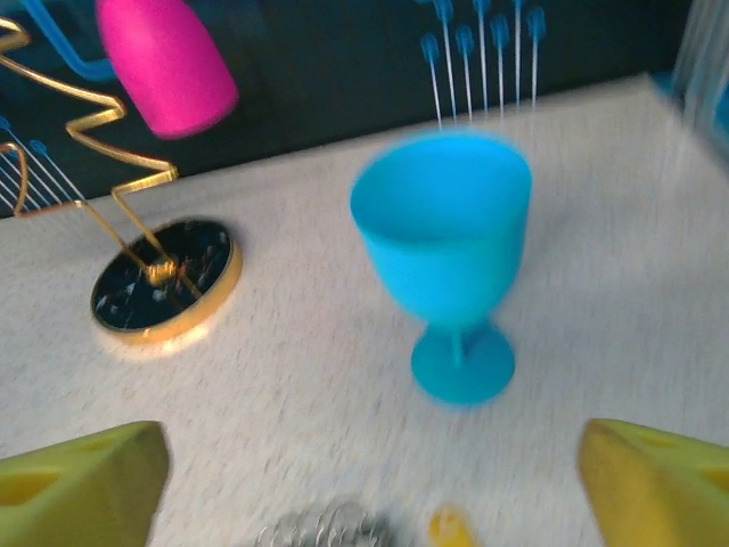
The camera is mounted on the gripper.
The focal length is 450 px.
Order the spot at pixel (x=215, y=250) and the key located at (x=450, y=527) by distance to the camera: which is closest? The key located at (x=450, y=527).
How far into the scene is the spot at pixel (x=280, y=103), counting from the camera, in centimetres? 52.4 cm.
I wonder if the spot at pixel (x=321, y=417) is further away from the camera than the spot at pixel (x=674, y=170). Nope.
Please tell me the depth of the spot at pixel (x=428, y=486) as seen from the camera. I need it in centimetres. 27.9 cm.
